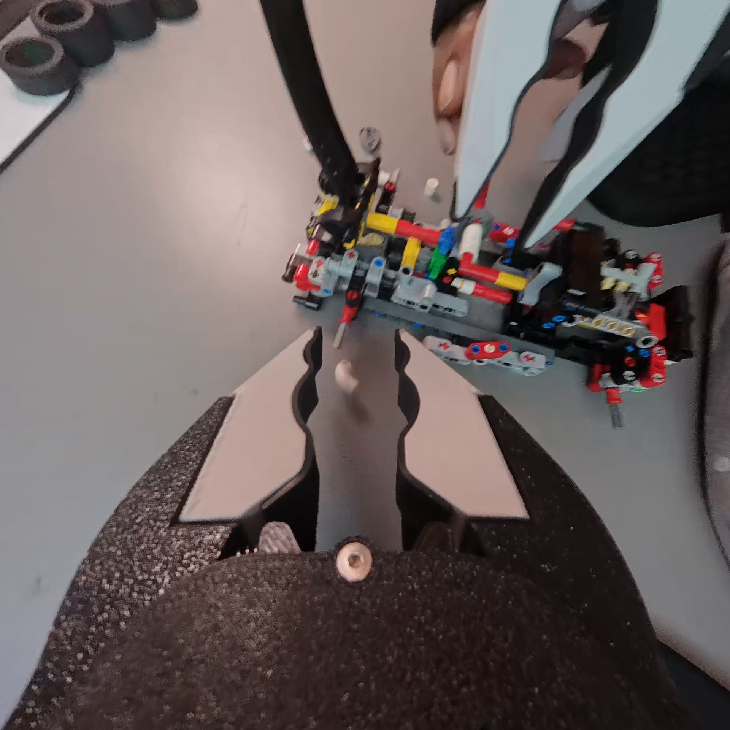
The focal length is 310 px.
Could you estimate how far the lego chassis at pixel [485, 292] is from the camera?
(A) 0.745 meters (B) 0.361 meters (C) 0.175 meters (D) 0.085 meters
C
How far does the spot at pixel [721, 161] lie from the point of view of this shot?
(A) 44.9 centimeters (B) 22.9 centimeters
B
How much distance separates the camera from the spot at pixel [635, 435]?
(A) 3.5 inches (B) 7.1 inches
B
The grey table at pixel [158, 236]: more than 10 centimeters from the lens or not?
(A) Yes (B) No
A
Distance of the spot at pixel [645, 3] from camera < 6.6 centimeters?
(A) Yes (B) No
B
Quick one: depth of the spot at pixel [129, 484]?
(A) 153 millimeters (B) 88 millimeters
A
